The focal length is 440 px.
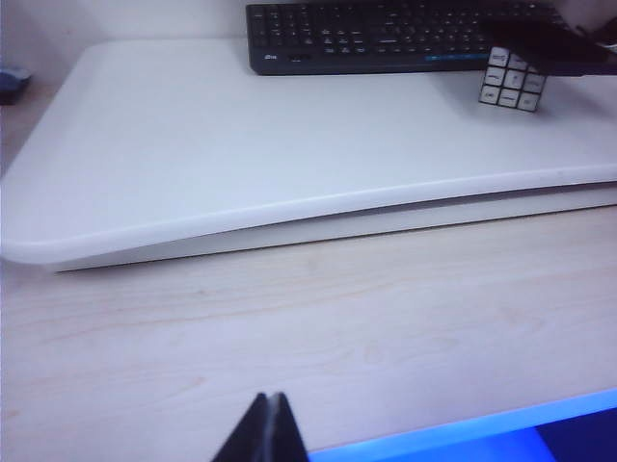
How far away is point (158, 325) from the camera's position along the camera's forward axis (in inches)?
11.55

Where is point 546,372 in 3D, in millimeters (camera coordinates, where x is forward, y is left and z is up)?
(273, -142, -87)

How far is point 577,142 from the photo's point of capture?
0.40 meters

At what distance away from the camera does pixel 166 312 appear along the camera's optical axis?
303 mm

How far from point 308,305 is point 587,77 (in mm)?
467

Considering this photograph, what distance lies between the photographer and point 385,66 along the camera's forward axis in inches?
20.57

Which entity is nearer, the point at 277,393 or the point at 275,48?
the point at 277,393

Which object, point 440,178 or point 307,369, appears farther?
point 440,178

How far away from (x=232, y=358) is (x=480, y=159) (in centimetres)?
25.3

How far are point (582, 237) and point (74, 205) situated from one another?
15.83 inches

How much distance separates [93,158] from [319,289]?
8.09 inches

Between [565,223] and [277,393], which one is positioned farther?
[565,223]

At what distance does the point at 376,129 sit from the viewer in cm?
40.7

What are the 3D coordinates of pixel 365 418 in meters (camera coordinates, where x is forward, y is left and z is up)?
(0.246, -0.028, -0.104)

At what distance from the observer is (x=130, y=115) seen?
0.41 meters

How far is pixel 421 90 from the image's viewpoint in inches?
19.13

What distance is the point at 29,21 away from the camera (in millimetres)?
589
